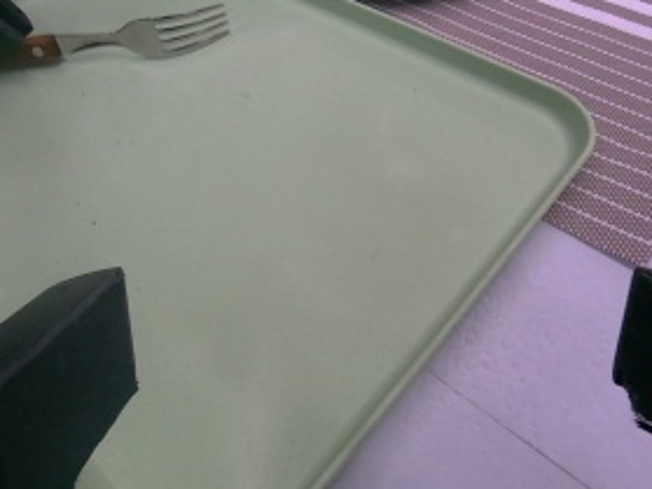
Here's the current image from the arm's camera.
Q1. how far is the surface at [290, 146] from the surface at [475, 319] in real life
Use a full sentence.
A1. The surface at [475, 319] and the surface at [290, 146] are 12.5 centimeters apart.

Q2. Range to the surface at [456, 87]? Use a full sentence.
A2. The distance between the lens and the surface at [456, 87] is 27.2 centimeters.

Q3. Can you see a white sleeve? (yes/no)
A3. No

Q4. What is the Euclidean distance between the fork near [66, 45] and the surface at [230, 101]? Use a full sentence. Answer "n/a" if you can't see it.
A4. The segment joining the fork near [66, 45] and the surface at [230, 101] has a length of 12.3 centimeters.

